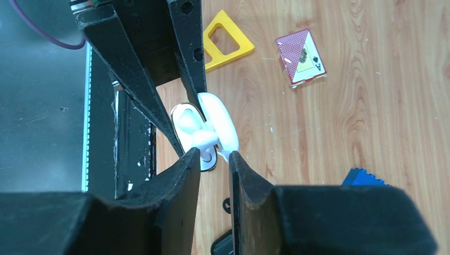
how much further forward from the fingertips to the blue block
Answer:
0.088 metres.
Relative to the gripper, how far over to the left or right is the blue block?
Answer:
Right: 0.224 metres.
